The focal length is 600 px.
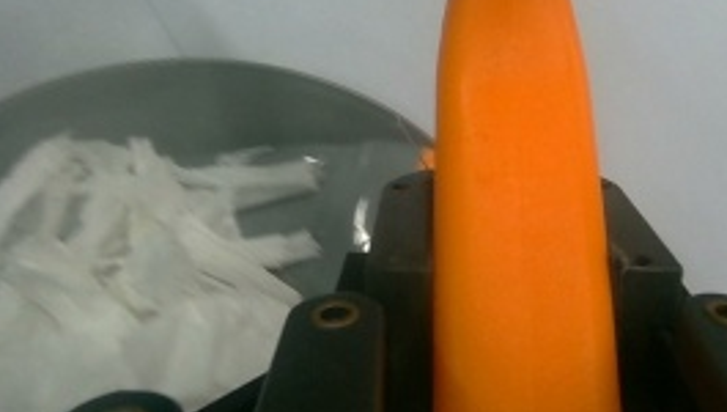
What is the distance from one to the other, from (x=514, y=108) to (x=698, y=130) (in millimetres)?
171

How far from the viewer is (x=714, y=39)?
0.234 meters

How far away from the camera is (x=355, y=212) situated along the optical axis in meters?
0.203

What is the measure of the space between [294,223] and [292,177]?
0.054 ft

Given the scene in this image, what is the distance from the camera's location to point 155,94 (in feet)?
0.663

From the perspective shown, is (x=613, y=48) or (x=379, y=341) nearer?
(x=379, y=341)

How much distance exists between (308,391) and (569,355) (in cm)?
3.1

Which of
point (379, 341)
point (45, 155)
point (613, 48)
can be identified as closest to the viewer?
point (379, 341)

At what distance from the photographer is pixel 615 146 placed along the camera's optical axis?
0.700ft

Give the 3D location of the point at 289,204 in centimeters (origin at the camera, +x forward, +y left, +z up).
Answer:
(20.5, 2.4, 0.1)

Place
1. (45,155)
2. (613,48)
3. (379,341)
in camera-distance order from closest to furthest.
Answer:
(379,341)
(45,155)
(613,48)

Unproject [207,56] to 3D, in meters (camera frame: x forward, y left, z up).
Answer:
(0.251, 0.062, 0.061)

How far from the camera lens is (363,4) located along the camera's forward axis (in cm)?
25.8

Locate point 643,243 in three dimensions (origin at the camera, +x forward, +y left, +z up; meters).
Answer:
(0.079, -0.039, -0.005)

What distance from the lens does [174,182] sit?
0.195 meters

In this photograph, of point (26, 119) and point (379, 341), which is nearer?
point (379, 341)

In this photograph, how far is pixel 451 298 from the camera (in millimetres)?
76

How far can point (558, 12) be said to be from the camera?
0.086 metres

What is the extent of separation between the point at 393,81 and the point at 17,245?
136 mm

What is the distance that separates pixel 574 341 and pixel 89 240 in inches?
5.75

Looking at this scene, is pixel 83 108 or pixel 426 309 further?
pixel 83 108

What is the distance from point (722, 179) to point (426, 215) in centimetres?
16.5

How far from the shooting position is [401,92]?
0.233 meters
